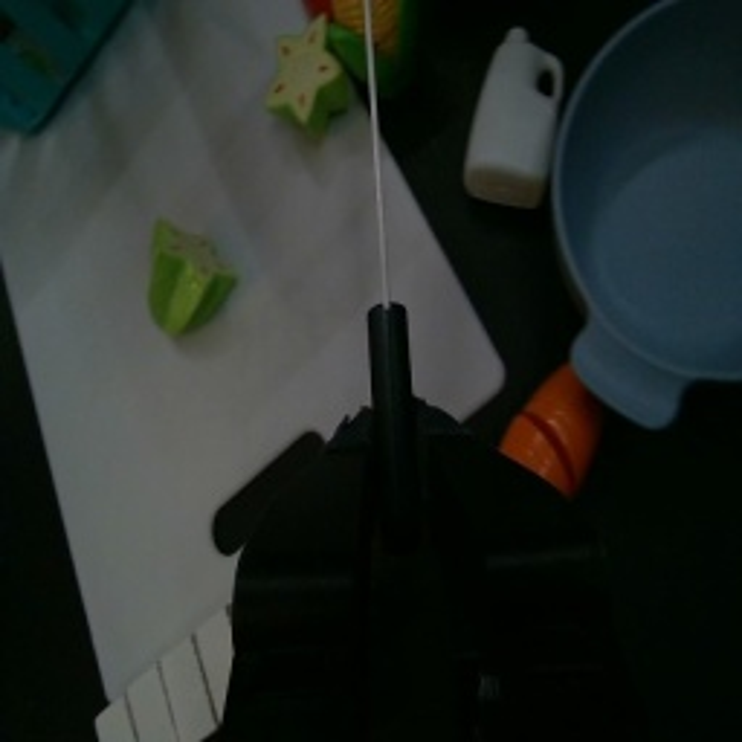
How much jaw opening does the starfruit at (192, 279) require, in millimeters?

47 millimeters.

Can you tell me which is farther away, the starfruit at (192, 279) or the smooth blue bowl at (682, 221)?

The starfruit.

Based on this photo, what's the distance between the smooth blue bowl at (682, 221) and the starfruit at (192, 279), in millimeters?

256 millimeters.

